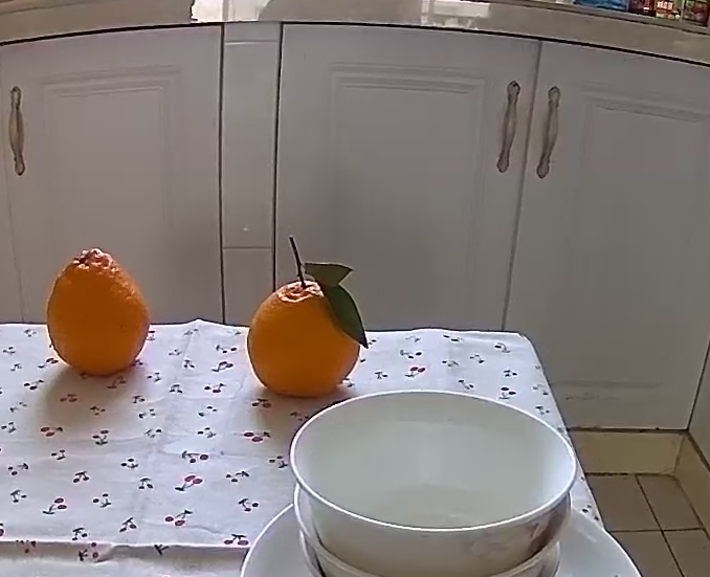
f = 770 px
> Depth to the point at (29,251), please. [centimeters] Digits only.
126.4
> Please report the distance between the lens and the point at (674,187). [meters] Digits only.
1.190
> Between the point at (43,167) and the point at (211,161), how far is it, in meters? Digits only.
0.287
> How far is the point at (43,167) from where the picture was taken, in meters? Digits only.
1.212
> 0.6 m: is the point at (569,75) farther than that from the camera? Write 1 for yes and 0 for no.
1
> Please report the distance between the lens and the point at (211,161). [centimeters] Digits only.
121.1
